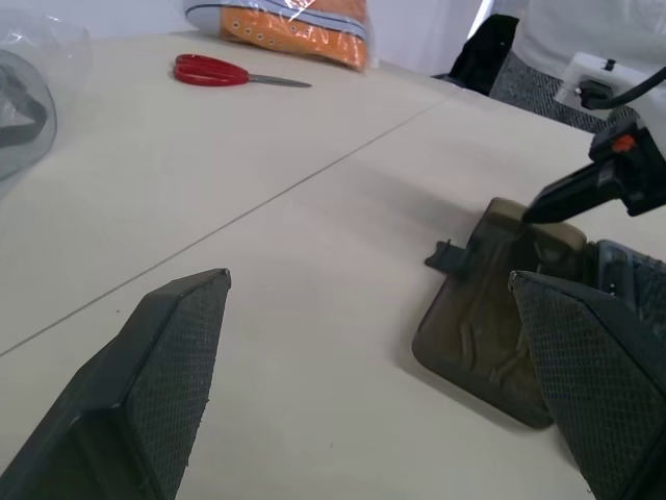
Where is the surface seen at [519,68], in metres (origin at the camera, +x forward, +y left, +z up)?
(0.767, -0.349, 0.344)

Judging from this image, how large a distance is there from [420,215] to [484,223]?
0.048 meters

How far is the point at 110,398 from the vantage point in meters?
0.056

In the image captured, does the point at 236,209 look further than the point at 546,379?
Yes

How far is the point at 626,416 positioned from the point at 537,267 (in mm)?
240

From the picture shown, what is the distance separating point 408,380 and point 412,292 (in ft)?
0.212

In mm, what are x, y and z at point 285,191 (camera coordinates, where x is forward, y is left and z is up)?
(322, 38, 47)

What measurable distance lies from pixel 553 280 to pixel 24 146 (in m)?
0.331

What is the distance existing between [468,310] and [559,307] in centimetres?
15.7

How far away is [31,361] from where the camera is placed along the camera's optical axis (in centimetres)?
17.8

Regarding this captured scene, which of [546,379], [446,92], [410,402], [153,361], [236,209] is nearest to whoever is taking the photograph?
[153,361]

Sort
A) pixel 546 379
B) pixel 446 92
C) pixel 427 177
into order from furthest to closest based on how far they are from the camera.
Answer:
pixel 446 92 > pixel 427 177 > pixel 546 379

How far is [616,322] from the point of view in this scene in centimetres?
6.9

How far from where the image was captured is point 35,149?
286 millimetres

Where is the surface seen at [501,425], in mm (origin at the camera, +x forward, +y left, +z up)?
(189, -77, -81)

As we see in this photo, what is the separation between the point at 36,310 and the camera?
7.82 inches

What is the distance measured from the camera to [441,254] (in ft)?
0.939

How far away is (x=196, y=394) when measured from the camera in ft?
0.255

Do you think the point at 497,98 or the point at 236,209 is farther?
the point at 497,98

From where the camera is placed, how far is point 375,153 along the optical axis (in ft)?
1.322

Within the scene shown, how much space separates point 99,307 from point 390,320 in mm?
153

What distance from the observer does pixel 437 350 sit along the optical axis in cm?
20.9

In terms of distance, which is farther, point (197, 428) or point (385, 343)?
point (385, 343)
